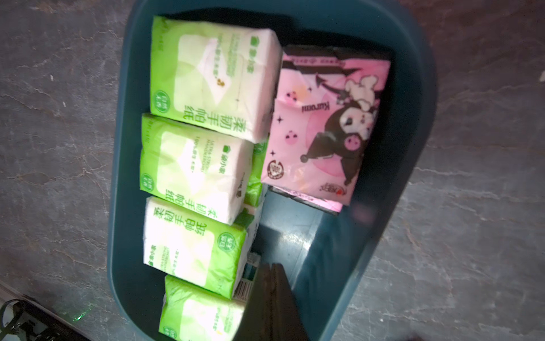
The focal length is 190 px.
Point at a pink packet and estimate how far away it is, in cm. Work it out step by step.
Location: (321, 127)
Opposite edges: (274, 110), (371, 133)
Size in the image = √((371 − 274)² + (133 − 110)²) = 100 px
Real size ≈ 5.0 cm
Depth = focal length × real size / size in the image = 190 × 5.0 / 100 = 9.5 cm
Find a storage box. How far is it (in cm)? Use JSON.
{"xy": [413, 141], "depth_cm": 8.4}
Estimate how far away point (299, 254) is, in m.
0.178
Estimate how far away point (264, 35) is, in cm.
9.5
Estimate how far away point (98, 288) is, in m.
0.265
